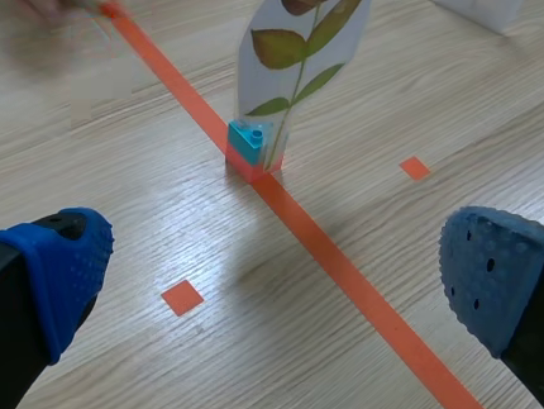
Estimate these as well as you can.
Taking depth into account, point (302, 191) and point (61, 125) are 0.203 m apart.
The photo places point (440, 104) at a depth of 0.469 m.
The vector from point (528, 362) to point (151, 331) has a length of 0.245 m.
